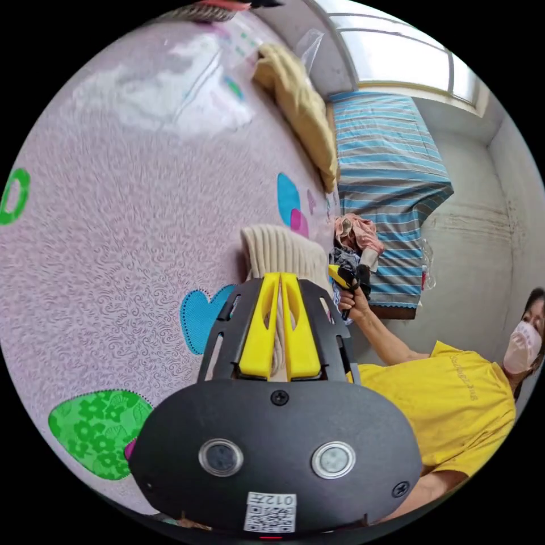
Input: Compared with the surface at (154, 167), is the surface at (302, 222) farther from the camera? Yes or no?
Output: Yes
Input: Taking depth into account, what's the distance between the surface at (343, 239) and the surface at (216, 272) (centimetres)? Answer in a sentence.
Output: The distance from the surface at (343, 239) to the surface at (216, 272) is 106.8 centimeters.
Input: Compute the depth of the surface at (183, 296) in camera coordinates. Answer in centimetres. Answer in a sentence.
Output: The camera sees the surface at (183, 296) at a depth of 16.8 centimeters.
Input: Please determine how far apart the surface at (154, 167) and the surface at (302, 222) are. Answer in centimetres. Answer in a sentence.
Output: The surface at (154, 167) and the surface at (302, 222) are 44.4 centimeters apart.
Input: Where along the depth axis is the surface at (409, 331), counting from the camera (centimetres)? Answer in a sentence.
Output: The camera sees the surface at (409, 331) at a depth of 121.8 centimeters.
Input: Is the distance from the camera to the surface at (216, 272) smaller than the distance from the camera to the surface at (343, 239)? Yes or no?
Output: Yes
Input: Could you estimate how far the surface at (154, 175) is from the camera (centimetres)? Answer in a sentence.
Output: The surface at (154, 175) has a depth from the camera of 12.1 centimeters.
